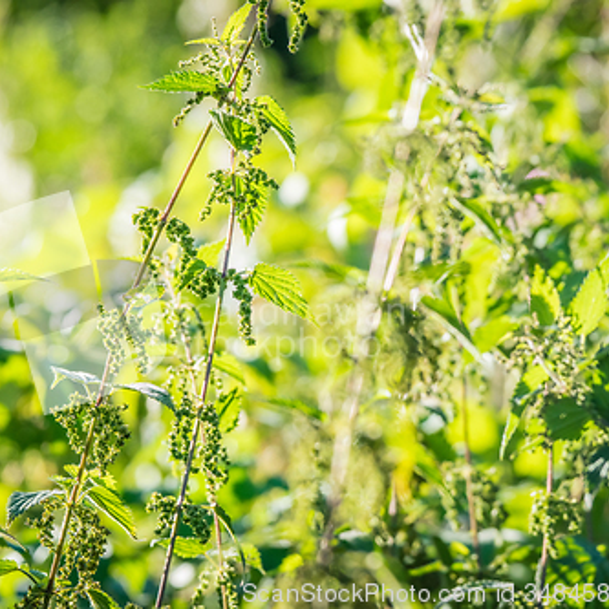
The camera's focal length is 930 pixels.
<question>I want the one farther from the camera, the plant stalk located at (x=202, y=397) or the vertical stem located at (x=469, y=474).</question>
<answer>The vertical stem is the farther one.</answer>
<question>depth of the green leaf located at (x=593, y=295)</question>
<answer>Roughly 51 centimetres.</answer>
